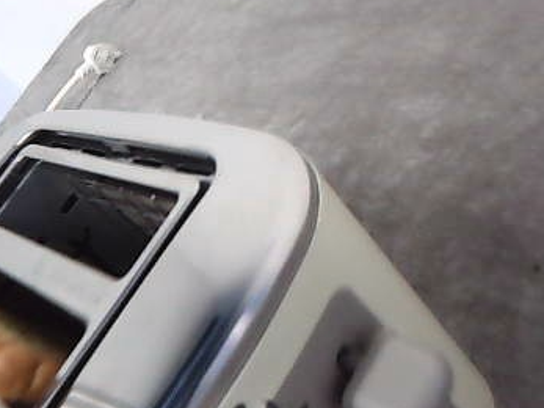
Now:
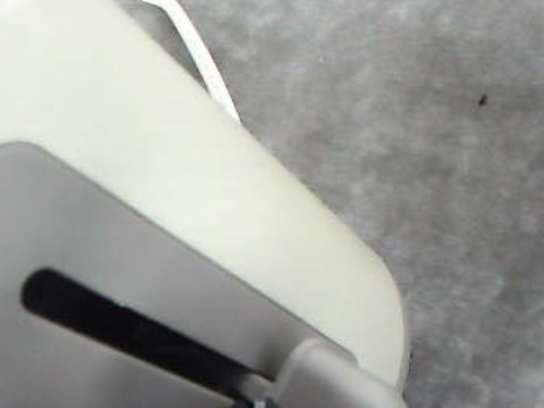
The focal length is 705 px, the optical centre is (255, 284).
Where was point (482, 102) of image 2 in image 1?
[536, 269]
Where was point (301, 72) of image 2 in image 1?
[405, 244]
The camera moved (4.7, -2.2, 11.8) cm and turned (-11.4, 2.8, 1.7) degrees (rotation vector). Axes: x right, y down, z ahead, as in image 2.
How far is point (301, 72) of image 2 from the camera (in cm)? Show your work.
In image 1: (405, 244)
Lens distortion: small
Corrected for the turn = (405, 244) rotated by (11.4, -2.8, -1.7) degrees = (370, 97)
Shift in x = 370 - 301 = 69 px
Pixels from centre = 370 - 255 = 115 px
Depth = (focal length * move right - pixels from centre * move ahead) / shift = (705 * 4.7 - 115 * 11.8) / 69 = (3313.5 - 1357) / 69 = 1956.5 / 69 = 28.4 cm
